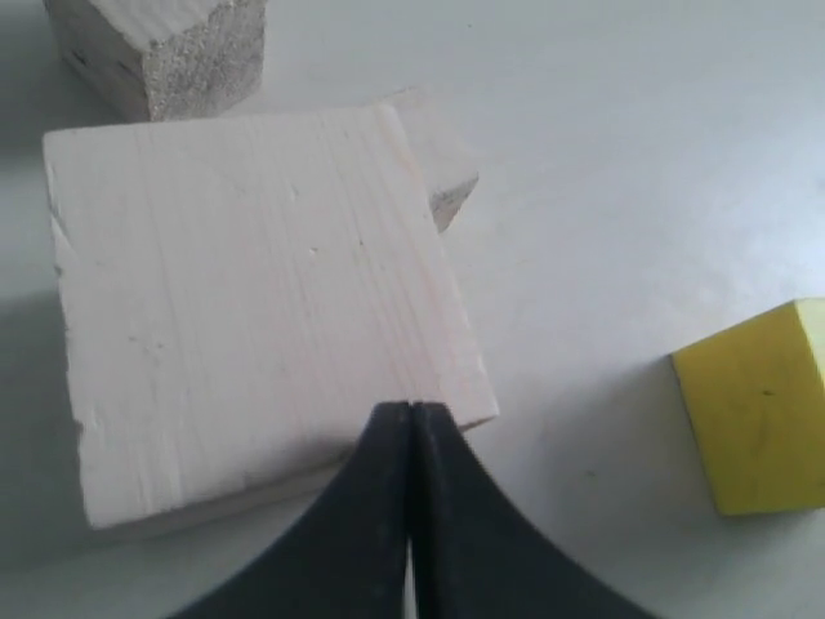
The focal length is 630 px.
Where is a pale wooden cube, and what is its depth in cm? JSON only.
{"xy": [161, 58], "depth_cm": 18.5}
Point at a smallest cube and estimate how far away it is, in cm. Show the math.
Position in the image: (752, 381)
Opposite edges: (748, 319), (763, 512)
Span in the image = √((763 - 748)² + (512 - 319)²) = 194 px
True span ≈ 6.3 cm
Distance = focal length · true span / span in the image = 630 · 6.3 / 194 = 20.5 cm
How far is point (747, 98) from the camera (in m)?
0.32
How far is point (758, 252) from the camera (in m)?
0.28
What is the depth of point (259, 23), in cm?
21.2
